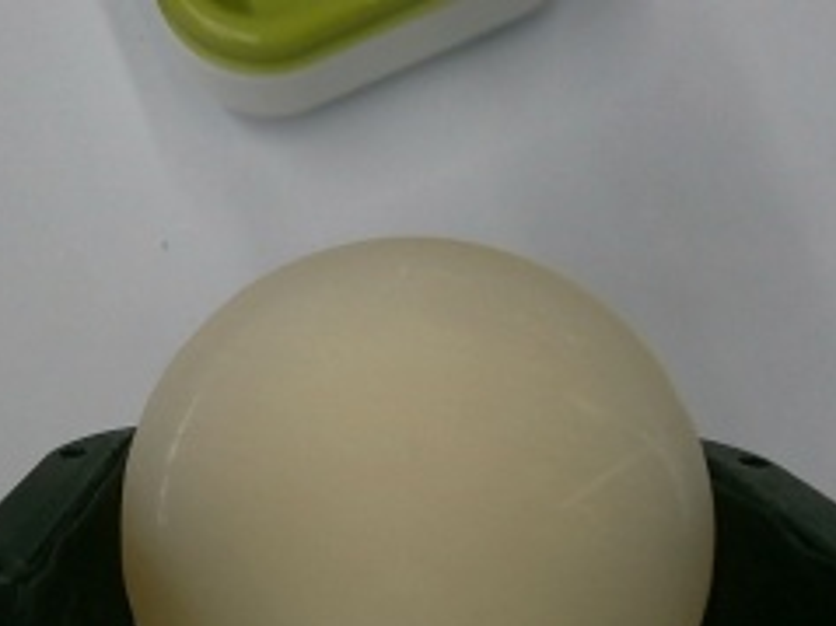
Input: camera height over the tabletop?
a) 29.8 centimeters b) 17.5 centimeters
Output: b) 17.5 centimeters
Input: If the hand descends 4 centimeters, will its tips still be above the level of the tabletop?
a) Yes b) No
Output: a) Yes
